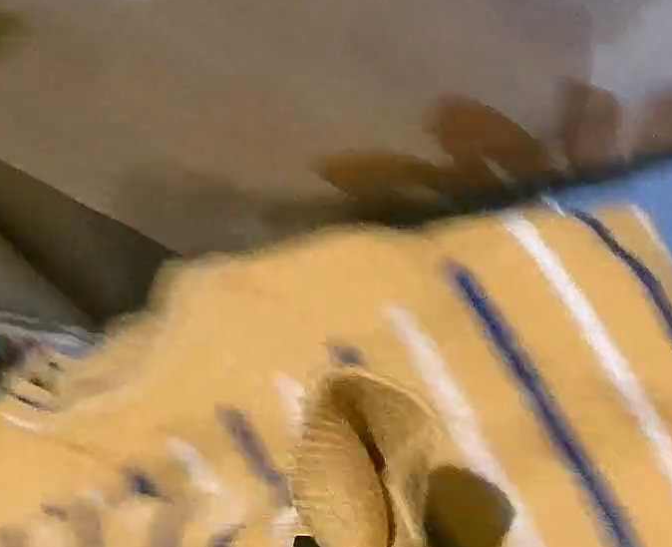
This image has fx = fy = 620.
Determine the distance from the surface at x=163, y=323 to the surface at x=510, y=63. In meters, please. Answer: 0.154 m
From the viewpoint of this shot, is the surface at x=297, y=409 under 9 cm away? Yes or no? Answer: No
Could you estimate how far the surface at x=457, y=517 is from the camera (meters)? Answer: 0.140 m
